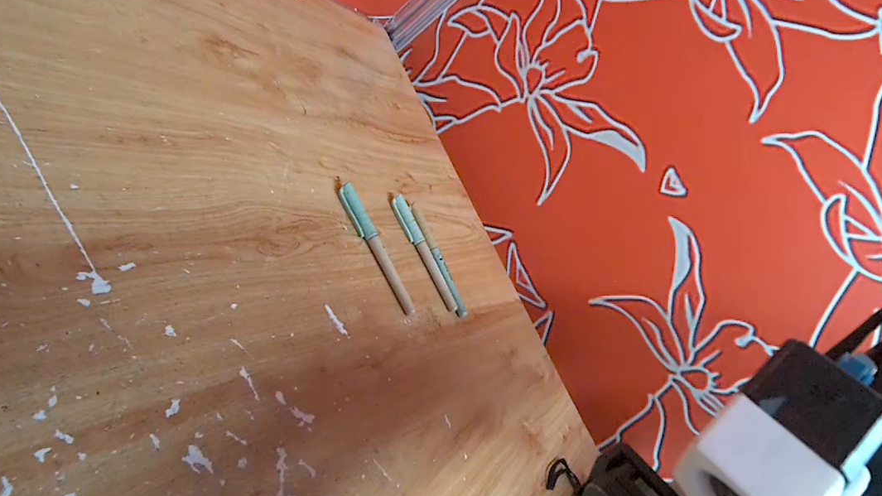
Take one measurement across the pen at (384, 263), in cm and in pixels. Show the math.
Actual size: about 13.5 cm
Endpoints: (342, 186), (412, 312)
Apparent size = sqrt((412 - 342)^2 + (312 - 186)^2) = 144 px
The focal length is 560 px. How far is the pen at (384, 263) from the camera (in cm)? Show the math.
Depth = focal length * actual size / apparent size = 560 * 13.5 / 144 = 52.5 cm
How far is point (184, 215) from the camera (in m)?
0.383
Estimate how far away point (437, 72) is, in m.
0.928
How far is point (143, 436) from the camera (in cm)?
29.3
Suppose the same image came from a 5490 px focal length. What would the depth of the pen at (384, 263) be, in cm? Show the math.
Depth = focal length * actual size / apparent size = 5490 * 13.5 / 144 = 514.7 cm
